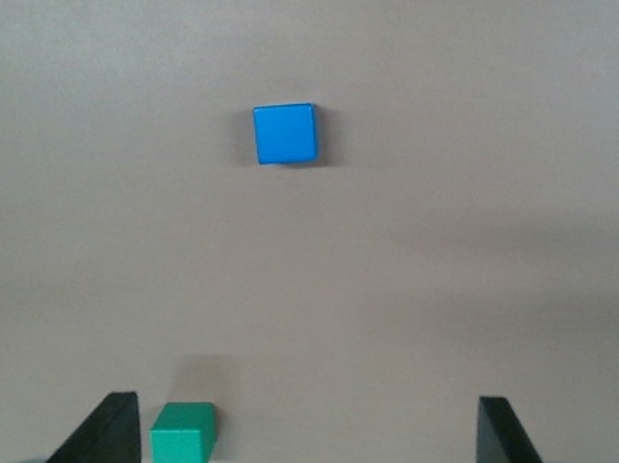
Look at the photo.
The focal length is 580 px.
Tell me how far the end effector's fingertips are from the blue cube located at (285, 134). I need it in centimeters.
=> 35.2 centimeters
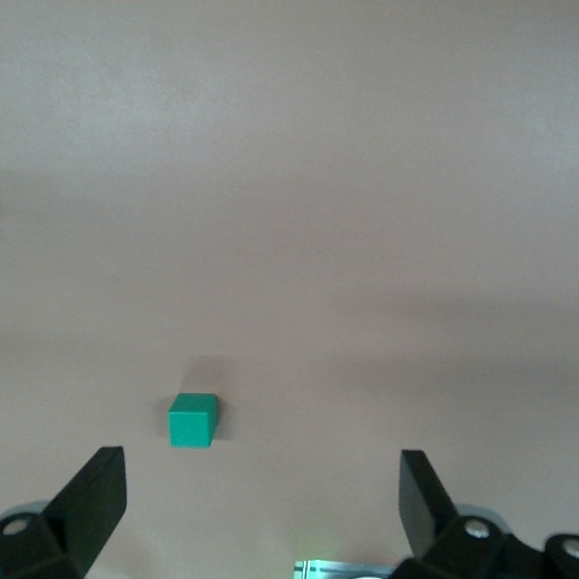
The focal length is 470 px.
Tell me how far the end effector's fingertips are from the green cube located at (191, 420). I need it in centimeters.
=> 42.8 centimeters
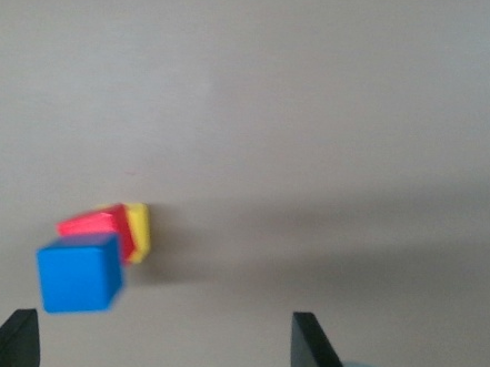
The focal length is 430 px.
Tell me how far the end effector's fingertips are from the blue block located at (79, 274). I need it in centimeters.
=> 16.3 centimeters
